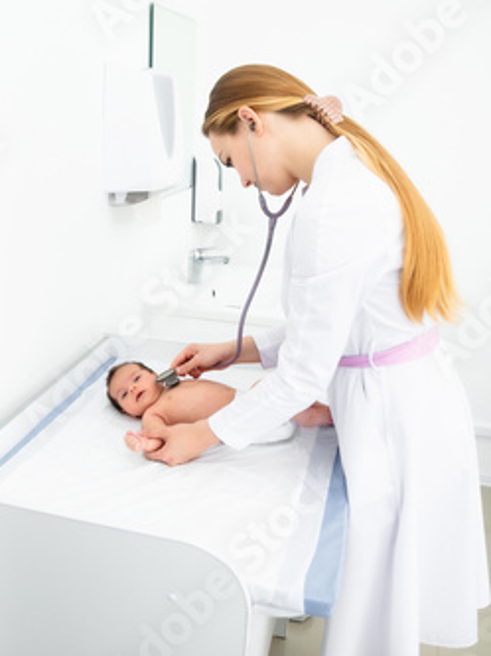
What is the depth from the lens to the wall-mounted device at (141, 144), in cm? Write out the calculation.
Opposite edges: (136, 67), (135, 203)
True size across the view ≈ 38.3 cm
Size in pixels = √((136 − 135)² + (203 − 67)²) = 136 px
Focal length ≈ 600 px
Distance from the camera = focal length × true size / size in pixels = 600 × 38.3 / 136 = 169.0 cm
